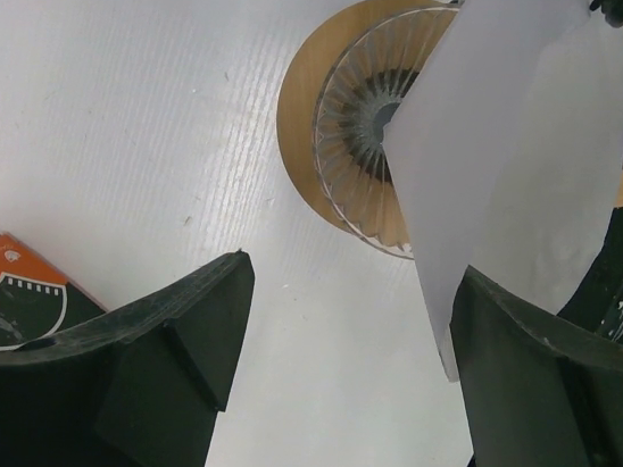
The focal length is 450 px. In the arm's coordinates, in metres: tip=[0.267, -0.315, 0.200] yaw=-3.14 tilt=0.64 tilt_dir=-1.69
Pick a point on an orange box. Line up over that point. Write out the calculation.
Orange box: at (21, 292)
Going straight down, the gripper lands at: (334, 172)
Error right in the picture ≈ -0.208 m
Error up in the picture ≈ -0.072 m
Picture right, in the arm's axes = (cos(yaw), sin(yaw)) = (cos(-3.14), sin(-3.14)) = (-1.000, -0.002)
Picture up, in the arm's axes = (-sin(yaw), cos(yaw)) = (0.002, -1.000)
Move = error right × picture right + error up × picture up = -0.208 × (-1.000, -0.002) + (-0.072) × (0.002, -1.000) = (0.208, 0.072) m
Goal = tip + move = (0.267, -0.315) + (0.208, 0.072) = (0.475, -0.243) m
Length of the move = √(0.208² + 0.072²) = 0.220 m
Lined up already (within 0.02 m)? 0.220 ≥ 0.02, so no
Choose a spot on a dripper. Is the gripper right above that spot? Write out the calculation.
Dripper: at (356, 153)
Going straight down, the gripper lands at: (334, 172)
Error right in the picture ≈ 0.008 m
Error up in the picture ≈ 0.027 m
Picture right, in the arm's axes = (cos(yaw), sin(yaw)) = (cos(-3.14), sin(-3.14)) = (-1.000, -0.002)
Picture up, in the arm's axes = (-sin(yaw), cos(yaw)) = (0.002, -1.000)
Move = error right × picture right + error up × picture up = 0.008 × (-1.000, -0.002) + 0.027 × (0.002, -1.000) = (-0.008, -0.027) m
Goal = tip + move = (0.267, -0.315) + (-0.008, -0.027) = (0.259, -0.342) m
Length of the move = √((-0.008)² + (-0.027)²) = 0.028 m
Lined up (within 0.02 m)? 0.028 ≥ 0.02, so no
